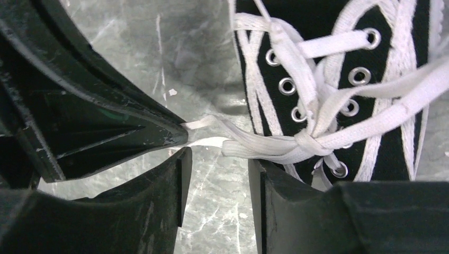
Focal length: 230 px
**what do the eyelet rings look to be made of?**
shiny metal

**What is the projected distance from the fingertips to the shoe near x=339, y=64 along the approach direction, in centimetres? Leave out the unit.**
0.5

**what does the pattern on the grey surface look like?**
It's mottled, with lighter streaks and specks.

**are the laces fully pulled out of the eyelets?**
No, they're still threaded through the eyelets.

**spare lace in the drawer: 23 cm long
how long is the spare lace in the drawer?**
23 cm

